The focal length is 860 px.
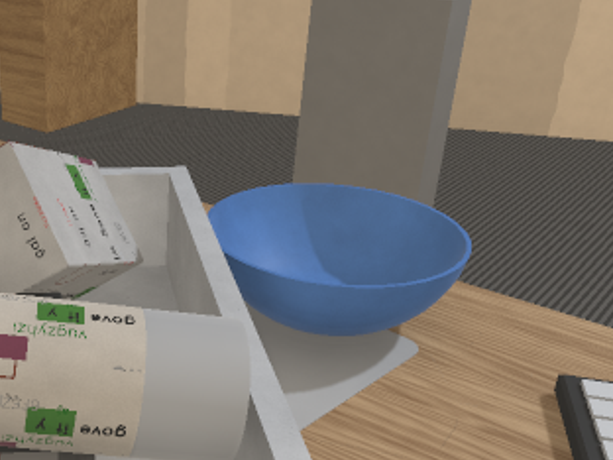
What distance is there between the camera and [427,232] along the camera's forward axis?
62.1cm

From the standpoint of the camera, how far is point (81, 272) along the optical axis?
0.468 metres

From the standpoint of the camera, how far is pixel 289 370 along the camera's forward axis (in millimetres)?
521

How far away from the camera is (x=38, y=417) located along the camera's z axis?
297mm

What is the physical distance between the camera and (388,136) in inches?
81.38

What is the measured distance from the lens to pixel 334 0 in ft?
6.668

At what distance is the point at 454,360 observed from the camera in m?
0.555

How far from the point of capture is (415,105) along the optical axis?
2.013 m

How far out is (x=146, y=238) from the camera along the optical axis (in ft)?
2.015
